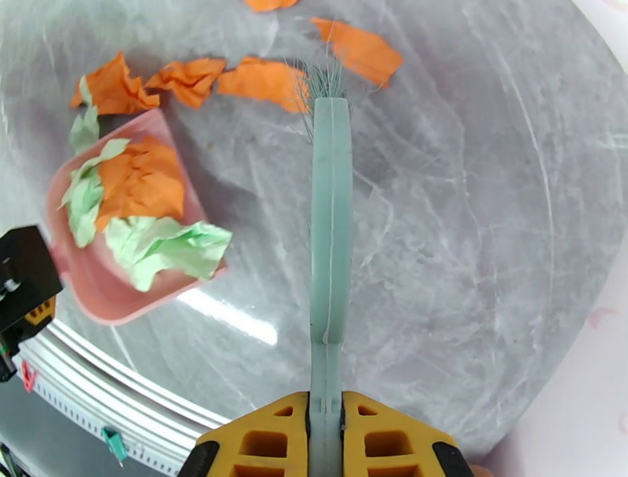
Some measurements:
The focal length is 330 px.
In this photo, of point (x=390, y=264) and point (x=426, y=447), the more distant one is point (x=390, y=264).
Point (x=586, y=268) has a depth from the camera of 332 mm.
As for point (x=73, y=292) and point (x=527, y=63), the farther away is point (x=527, y=63).
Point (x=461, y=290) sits 313 mm from the camera.
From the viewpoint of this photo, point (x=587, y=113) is 286 mm away.
